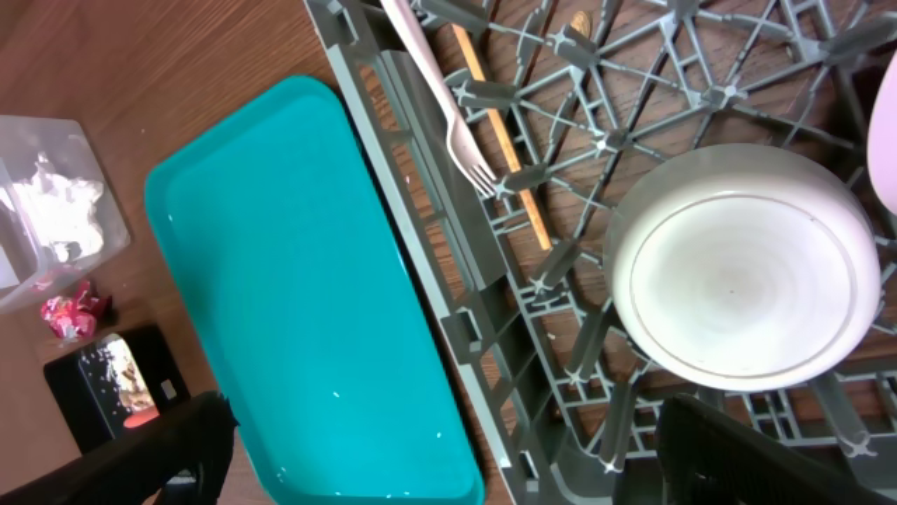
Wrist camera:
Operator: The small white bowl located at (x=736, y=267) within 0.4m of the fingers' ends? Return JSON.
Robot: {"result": true}
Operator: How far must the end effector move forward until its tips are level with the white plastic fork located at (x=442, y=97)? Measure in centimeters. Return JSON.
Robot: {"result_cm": 23.5}
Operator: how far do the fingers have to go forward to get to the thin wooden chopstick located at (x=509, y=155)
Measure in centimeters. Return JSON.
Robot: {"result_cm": 21.4}
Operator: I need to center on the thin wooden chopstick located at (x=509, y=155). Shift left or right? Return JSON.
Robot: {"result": "right"}
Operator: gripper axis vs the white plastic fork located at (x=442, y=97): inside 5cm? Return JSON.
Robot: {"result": true}
